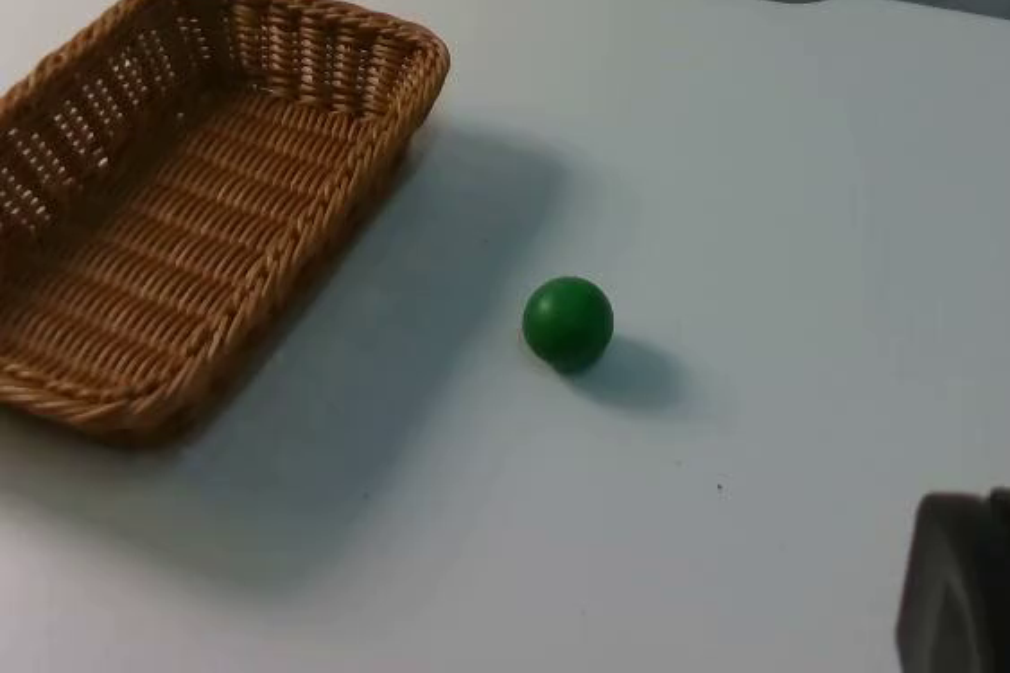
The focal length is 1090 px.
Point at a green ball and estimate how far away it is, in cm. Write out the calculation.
Location: (567, 318)
Opposite edges: (536, 290), (601, 355)
Span in pixels = sqrt((601 - 536)**2 + (355 - 290)**2) = 92 px
True span ~ 4.4 cm
Depth = focal length * true span / span in pixels = 1090 * 4.4 / 92 = 52.1 cm
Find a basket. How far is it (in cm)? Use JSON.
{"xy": [198, 151], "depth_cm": 63.1}
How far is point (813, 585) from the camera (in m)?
0.460
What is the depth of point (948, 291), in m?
0.588
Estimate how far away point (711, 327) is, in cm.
56.2
